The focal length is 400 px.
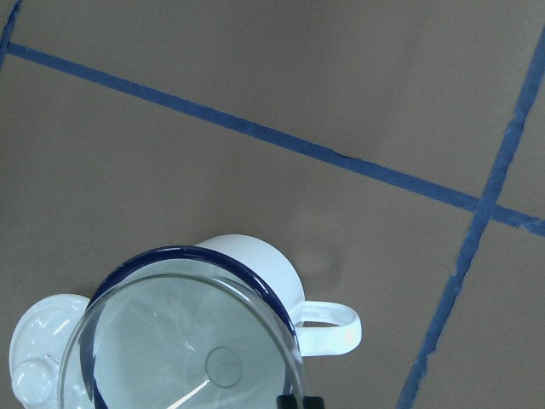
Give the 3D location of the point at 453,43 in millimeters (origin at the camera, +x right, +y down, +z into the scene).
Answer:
(116, -106, 255)

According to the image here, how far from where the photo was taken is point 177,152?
0.971ft

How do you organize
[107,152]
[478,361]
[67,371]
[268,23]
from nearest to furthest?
[67,371] → [478,361] → [268,23] → [107,152]

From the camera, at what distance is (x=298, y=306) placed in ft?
0.853

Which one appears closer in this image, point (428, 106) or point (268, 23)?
point (428, 106)

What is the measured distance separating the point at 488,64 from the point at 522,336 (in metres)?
0.172

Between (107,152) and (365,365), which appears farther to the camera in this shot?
(107,152)

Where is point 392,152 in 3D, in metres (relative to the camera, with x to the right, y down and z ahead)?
(0.079, -0.036, 0.263)

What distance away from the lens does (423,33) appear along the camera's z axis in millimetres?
259

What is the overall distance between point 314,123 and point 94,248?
19.5 centimetres

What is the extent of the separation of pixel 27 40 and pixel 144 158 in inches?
5.76

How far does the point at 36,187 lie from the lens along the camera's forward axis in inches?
12.69

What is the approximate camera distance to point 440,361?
256 mm

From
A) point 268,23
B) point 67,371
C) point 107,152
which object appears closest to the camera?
point 67,371

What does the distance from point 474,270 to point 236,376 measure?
0.166 meters

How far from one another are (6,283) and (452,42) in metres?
0.385

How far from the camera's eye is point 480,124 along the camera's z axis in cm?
25.1

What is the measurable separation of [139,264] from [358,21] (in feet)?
0.689

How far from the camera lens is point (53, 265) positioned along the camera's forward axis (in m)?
0.319

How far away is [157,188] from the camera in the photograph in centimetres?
30.0

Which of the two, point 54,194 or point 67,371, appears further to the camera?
point 54,194

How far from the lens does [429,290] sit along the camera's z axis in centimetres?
25.8

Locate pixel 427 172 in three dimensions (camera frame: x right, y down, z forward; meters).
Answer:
(0.101, -0.022, 0.258)
